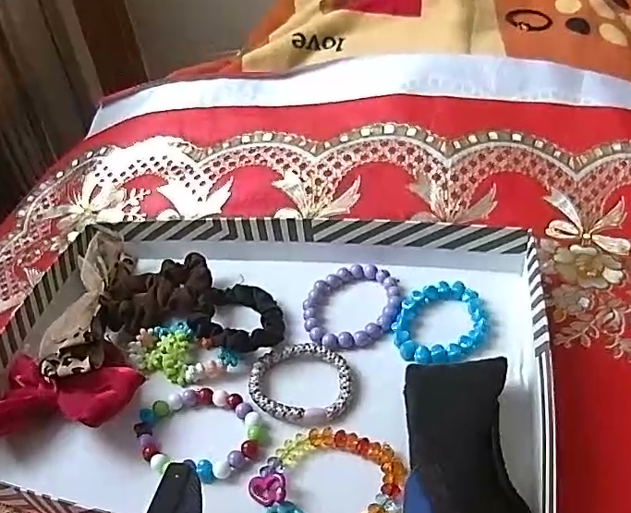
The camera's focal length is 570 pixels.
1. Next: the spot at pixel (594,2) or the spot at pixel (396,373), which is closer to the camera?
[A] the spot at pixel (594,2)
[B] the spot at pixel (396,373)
B
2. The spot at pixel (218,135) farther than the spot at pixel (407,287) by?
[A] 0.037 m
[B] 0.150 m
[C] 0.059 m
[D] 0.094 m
B
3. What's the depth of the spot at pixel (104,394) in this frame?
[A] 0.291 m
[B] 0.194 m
A
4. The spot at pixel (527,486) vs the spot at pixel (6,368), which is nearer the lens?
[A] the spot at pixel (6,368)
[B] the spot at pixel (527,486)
B
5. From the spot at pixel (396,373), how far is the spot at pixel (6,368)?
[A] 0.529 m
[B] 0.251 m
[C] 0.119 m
B
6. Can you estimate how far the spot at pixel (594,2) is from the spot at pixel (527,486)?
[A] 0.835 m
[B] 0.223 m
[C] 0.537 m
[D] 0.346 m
C
